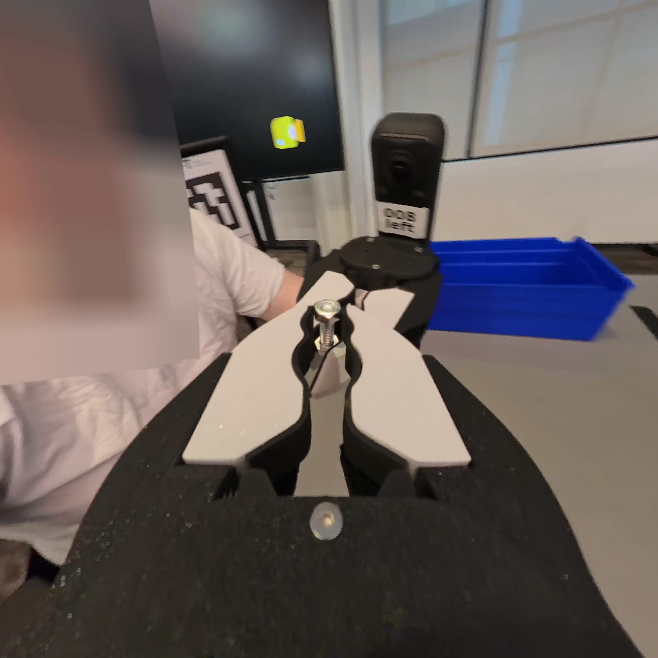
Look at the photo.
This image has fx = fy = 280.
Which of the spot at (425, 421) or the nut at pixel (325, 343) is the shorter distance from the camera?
spot at (425, 421)
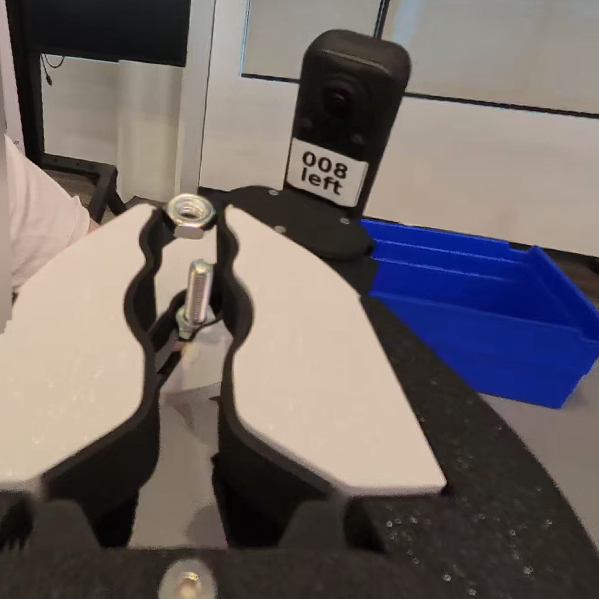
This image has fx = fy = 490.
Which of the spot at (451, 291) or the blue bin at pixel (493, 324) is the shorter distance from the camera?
blue bin at pixel (493, 324)
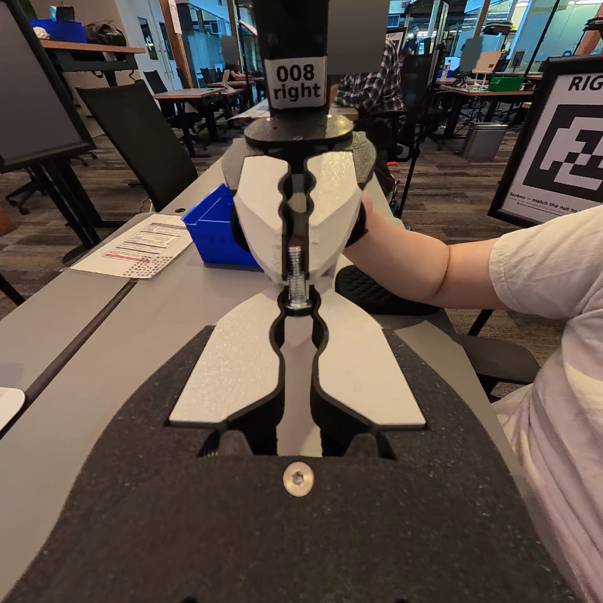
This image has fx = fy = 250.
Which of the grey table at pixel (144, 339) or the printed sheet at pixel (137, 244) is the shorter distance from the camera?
grey table
